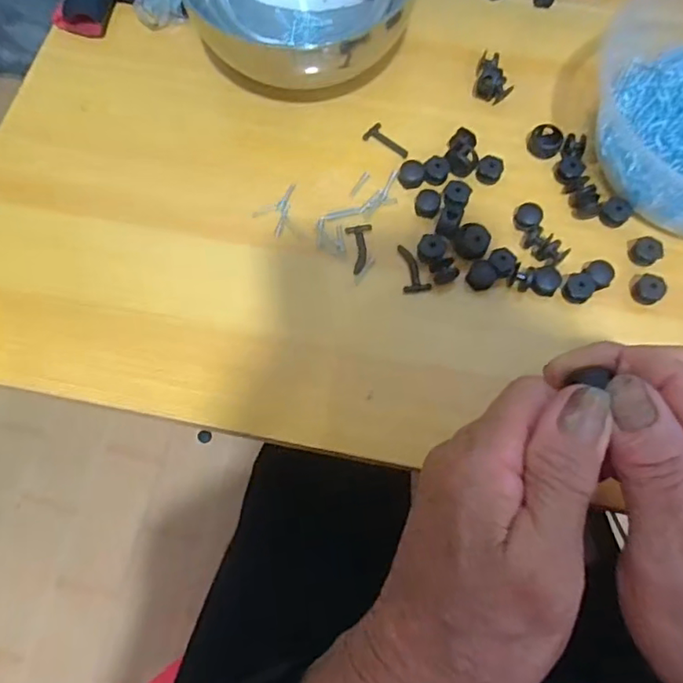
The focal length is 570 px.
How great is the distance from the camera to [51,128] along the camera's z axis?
1.051 feet

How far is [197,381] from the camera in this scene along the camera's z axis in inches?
10.60

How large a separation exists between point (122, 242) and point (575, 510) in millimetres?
247

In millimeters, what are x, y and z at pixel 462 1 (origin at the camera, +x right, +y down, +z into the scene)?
(77, -216, 353)

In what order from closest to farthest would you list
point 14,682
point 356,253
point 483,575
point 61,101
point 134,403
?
point 483,575 < point 134,403 < point 356,253 < point 61,101 < point 14,682

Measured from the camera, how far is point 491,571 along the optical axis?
160 mm

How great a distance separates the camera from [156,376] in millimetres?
271

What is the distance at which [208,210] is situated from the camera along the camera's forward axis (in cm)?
30.2

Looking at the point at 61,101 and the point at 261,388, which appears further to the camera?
the point at 61,101

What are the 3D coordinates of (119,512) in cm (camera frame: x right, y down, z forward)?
(-28.2, 21.6, 73.6)

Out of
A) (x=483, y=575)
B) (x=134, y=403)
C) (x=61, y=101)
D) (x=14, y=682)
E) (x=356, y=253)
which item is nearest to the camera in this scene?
(x=483, y=575)

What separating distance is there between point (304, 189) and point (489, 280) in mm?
109

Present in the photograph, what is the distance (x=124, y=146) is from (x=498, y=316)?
223 mm

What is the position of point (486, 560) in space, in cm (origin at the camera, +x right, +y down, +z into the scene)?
(4.1, 6.2, 16.1)

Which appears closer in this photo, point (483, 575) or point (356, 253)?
point (483, 575)

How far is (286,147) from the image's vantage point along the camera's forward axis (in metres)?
0.31

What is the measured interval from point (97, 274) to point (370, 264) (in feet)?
0.46

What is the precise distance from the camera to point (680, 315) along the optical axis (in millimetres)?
279

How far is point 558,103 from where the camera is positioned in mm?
319

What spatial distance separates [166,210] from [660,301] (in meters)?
0.26

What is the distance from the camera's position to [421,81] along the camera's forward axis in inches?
12.91

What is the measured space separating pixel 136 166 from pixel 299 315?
0.422ft

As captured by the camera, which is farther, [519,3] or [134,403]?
[519,3]
